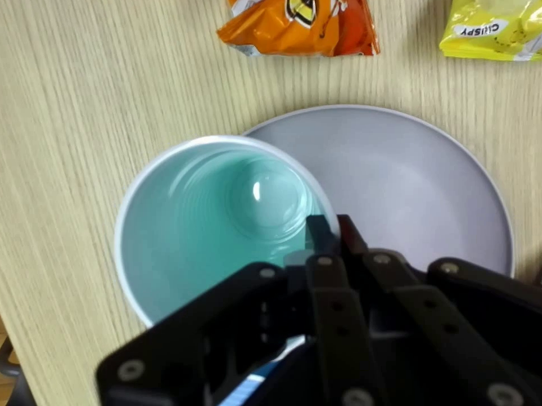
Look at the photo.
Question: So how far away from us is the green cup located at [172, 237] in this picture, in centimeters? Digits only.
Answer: 20.0

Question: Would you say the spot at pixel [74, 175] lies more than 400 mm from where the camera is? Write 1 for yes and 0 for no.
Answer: 0

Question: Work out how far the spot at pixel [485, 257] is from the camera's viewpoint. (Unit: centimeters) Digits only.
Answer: 32.7

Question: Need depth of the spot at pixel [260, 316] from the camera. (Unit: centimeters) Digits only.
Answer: 11.9

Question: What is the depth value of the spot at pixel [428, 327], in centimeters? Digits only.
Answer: 9.1

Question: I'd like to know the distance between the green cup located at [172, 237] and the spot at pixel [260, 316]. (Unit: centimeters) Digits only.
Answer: 9.4

